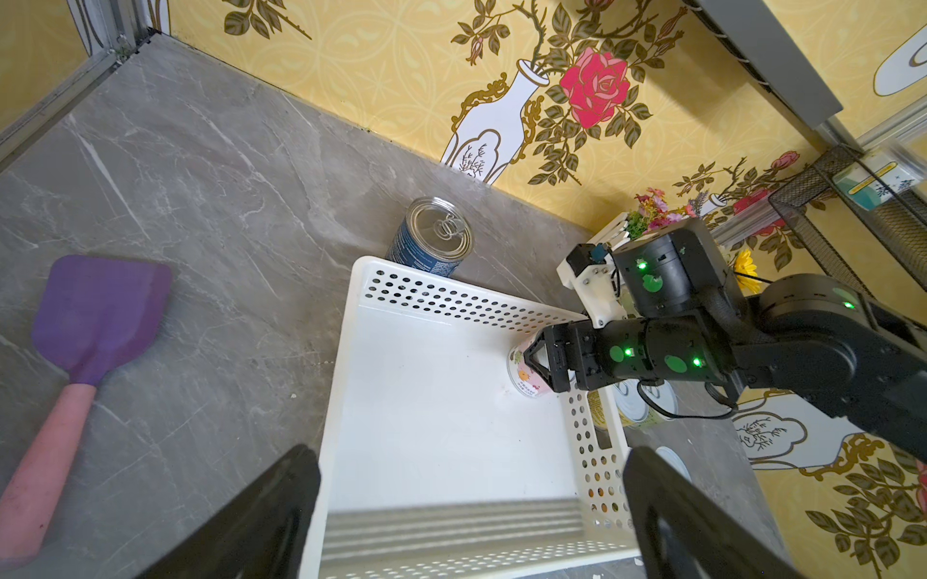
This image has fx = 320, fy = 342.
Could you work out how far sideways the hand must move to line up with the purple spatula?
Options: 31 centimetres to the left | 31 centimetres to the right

31 centimetres to the left

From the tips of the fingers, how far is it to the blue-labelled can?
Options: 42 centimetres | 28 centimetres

28 centimetres

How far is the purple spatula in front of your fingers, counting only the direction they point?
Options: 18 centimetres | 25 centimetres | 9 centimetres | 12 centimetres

18 centimetres

